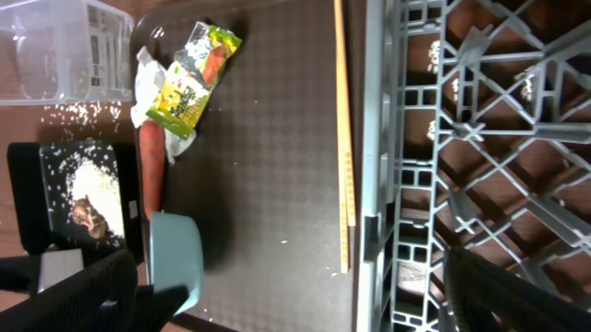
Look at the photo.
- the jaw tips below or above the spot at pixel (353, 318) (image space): above
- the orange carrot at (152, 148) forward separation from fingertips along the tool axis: 26.4 cm
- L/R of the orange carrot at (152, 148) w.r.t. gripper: left
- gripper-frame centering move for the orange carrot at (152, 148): left 17.1 cm, down 6.2 cm
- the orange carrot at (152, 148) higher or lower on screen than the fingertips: higher
